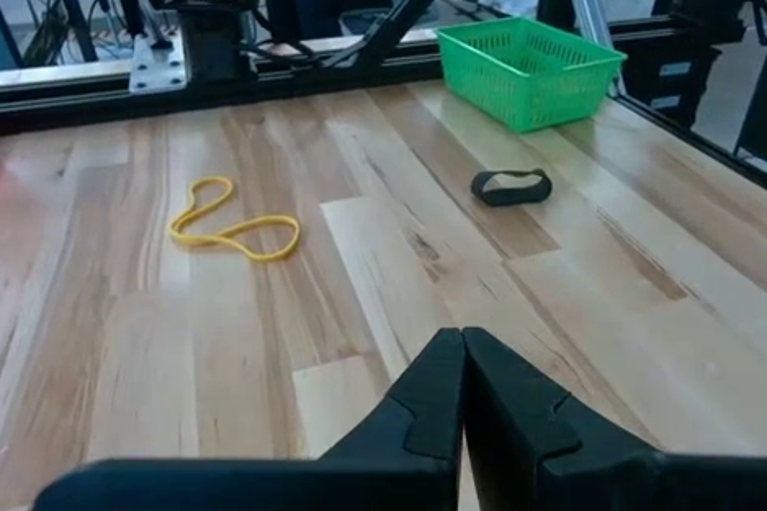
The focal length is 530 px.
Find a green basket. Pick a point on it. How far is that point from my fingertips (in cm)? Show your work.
Where the fingertips would meet: at (466, 354), depth ≈ 11.0 cm
Green basket: at (514, 49), depth ≈ 56.3 cm
Forward = object depth − fingertip depth = 56.3 − 11.0 = 45.3 cm
Right of the fingertips ≈ 9.3 cm
Down from the fingertips ≈ -24.4 cm
Total distance = √(forward² + right² + down²) = √(45.3² + 9.3² + (-24.4)²) = 52.3 cm
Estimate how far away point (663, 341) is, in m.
0.27
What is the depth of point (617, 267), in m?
0.32
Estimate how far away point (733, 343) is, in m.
0.27
